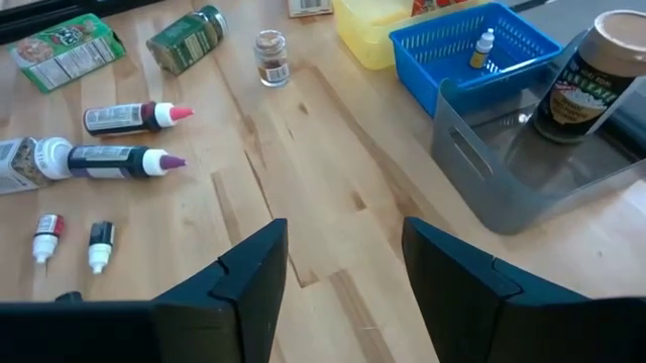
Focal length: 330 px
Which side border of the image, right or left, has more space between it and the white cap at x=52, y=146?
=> Right.
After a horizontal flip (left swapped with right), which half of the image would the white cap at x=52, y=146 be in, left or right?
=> Right.
